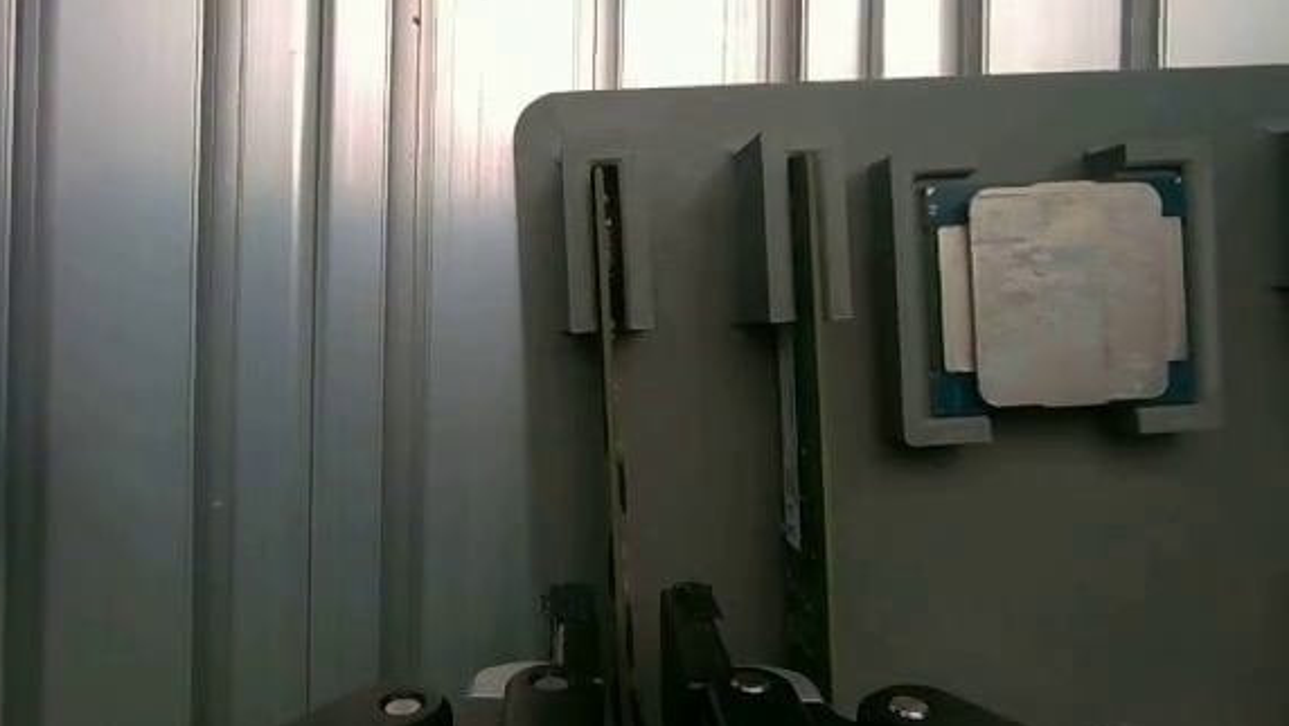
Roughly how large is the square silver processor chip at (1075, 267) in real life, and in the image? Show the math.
Physical size: about 4.3 cm
Endpoints: (1072, 182), (1080, 405)
Size in the image = sqrt((1080 - 1072)^2 + (405 - 182)^2) = 223 px
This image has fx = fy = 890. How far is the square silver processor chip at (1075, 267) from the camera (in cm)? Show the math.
Depth = focal length * physical size / size in the image = 890 * 4.3 / 223 = 17.2 cm
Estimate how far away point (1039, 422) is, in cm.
18.4
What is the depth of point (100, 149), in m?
0.187
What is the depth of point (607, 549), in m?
0.180
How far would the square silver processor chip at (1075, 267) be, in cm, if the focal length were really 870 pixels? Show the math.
Depth = focal length * physical size / size in the image = 870 * 4.3 / 223 = 16.8 cm
